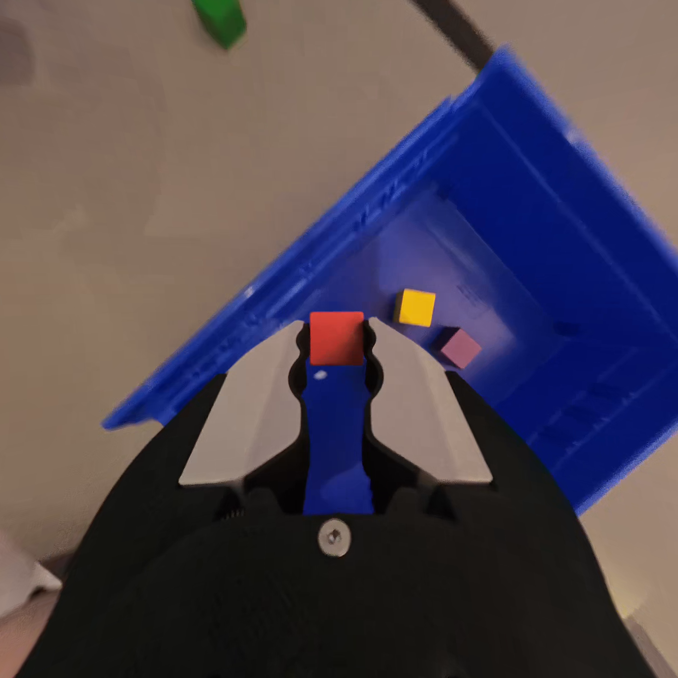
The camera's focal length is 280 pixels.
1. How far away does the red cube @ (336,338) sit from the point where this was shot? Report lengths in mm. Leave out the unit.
132
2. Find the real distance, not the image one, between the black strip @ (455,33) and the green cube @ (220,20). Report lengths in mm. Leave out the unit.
185
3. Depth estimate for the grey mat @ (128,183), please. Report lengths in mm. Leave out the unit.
235
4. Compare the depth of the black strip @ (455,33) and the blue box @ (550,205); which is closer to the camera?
blue box
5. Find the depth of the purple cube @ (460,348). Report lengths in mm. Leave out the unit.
223
